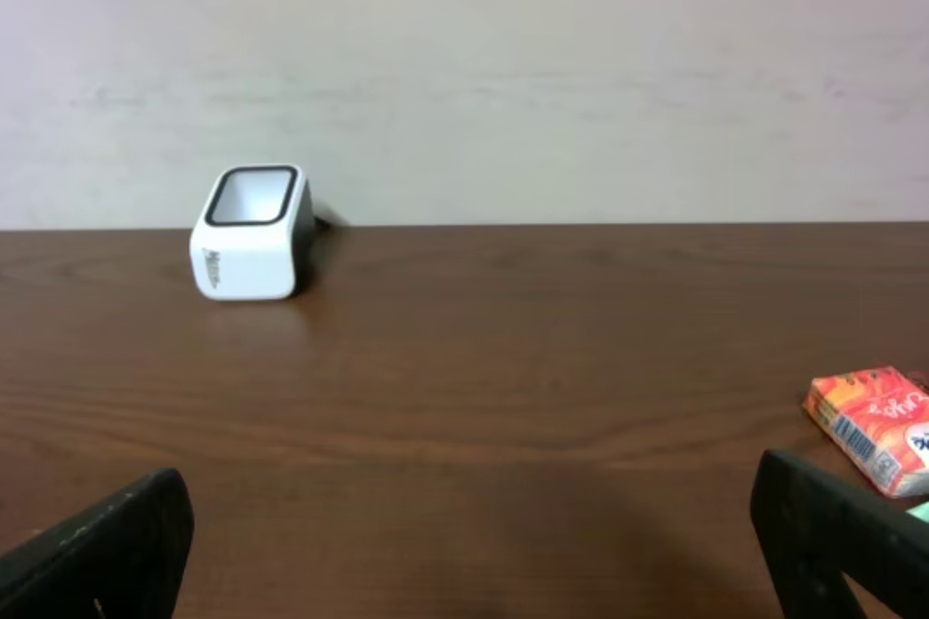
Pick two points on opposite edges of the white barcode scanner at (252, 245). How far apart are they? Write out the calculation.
Physical size ≈ 12.5 cm
Edge pixels: (252, 165), (252, 300)
Size in pixels = 300 - 165 = 135 px
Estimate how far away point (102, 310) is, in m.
0.488
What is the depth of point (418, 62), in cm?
51.8
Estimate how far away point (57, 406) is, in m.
0.377
